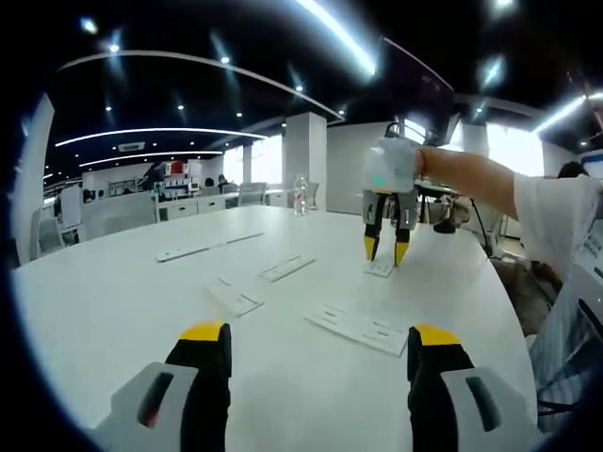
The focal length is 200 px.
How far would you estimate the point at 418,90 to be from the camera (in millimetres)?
683

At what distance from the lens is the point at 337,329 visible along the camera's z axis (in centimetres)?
18.5

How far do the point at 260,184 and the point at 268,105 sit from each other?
243.6cm

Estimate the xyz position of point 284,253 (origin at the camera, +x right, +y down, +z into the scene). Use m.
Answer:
(-0.063, 0.042, 0.398)

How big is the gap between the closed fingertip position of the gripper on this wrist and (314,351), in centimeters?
6.2

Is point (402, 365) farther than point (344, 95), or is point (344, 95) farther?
point (344, 95)

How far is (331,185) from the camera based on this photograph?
5.24 metres

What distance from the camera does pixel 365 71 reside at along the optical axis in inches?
93.27

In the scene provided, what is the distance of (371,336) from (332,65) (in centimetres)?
344.0

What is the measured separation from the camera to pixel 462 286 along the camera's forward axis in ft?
0.80

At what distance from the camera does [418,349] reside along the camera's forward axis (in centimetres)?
7.3

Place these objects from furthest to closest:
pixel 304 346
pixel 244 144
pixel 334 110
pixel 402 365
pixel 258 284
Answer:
pixel 244 144 > pixel 334 110 > pixel 258 284 > pixel 304 346 > pixel 402 365

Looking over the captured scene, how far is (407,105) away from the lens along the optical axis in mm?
737

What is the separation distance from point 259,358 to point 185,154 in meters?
7.42

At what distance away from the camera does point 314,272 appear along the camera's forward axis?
314 mm

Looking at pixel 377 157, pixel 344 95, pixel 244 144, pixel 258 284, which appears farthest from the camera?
pixel 244 144

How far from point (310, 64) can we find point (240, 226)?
119.65 inches

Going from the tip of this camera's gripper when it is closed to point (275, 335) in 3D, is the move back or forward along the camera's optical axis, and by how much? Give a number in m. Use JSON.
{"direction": "forward", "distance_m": 0.048}

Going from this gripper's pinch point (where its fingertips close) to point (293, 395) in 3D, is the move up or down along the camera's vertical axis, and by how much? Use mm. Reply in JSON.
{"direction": "down", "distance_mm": 66}

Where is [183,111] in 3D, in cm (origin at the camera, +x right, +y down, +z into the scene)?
(-282.5, -259.4, 295.6)

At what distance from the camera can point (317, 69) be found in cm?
239.1

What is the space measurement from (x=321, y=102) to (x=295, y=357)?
14.870 ft

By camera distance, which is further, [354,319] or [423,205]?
[423,205]

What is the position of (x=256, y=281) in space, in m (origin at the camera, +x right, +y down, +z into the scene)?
(-0.087, 0.071, 0.281)

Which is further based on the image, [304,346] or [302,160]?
[302,160]

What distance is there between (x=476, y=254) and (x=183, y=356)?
1.802 feet

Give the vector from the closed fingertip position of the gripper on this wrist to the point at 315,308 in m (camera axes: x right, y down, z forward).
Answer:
(0.002, 0.037, 0.096)
